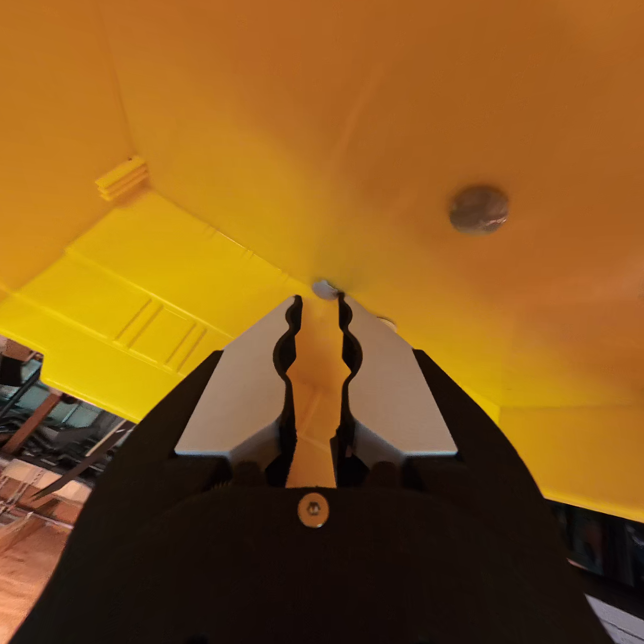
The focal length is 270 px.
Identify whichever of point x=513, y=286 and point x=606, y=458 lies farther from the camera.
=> point x=606, y=458
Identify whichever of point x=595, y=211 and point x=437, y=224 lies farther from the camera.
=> point x=437, y=224
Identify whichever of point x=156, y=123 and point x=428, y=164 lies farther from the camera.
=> point x=156, y=123
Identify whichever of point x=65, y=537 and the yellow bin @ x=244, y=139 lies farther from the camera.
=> point x=65, y=537
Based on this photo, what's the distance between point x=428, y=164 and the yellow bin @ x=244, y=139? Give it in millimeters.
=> 65
